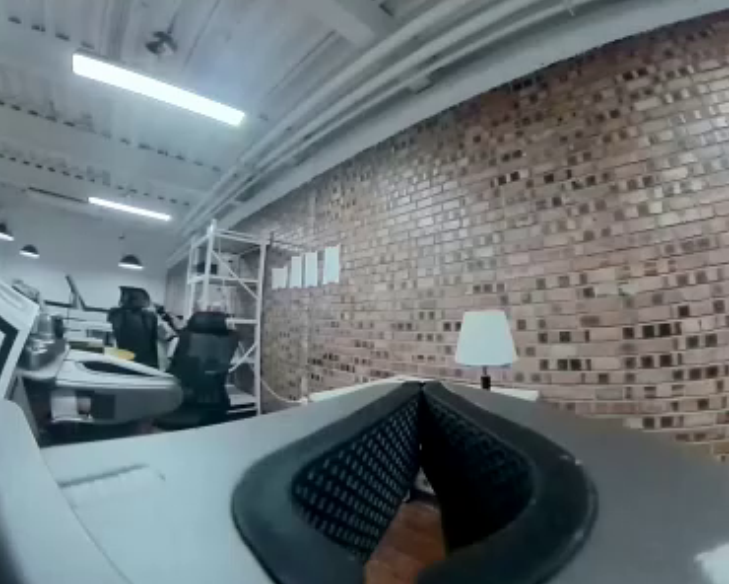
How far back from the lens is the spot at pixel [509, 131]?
Maybe 1.28 metres.
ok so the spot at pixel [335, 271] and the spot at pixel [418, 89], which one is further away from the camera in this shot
The spot at pixel [335, 271].
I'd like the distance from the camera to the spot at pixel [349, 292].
2.15 metres from the camera.
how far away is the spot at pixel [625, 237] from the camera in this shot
That's 0.89 metres.
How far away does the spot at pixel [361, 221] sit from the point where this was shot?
The camera is 2.11 metres from the spot at pixel [361, 221].
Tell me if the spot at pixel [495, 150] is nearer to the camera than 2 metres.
Yes
